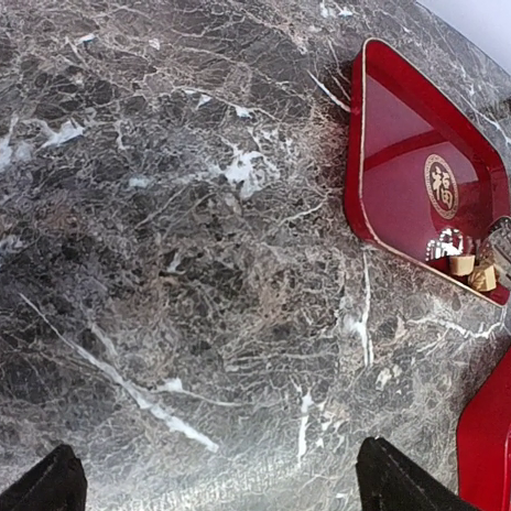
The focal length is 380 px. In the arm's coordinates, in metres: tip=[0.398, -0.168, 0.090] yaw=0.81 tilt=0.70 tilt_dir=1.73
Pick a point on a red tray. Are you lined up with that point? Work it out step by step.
Red tray: at (425, 175)
Going straight down, the gripper lands at: (145, 407)
Offset right in the image ≈ 0.219 m
Offset up in the image ≈ 0.142 m
Image right, in the arm's axes = (cos(yaw), sin(yaw)) = (cos(0.81), sin(0.81)) = (0.689, 0.724)
Image up, in the arm's axes = (-sin(yaw), cos(yaw)) = (-0.724, 0.689)
Move = offset right × image right + offset up × image up = 0.219 × (0.689, 0.724) + 0.142 × (-0.724, 0.689) = (0.048, 0.256) m
Goal = tip + move = (0.398, -0.168) + (0.048, 0.256) = (0.446, 0.088) m
Distance to move = √(0.048² + 0.256²) = 0.260 m
Lined up (within 0.02 m)? 0.260 ≥ 0.02, so no
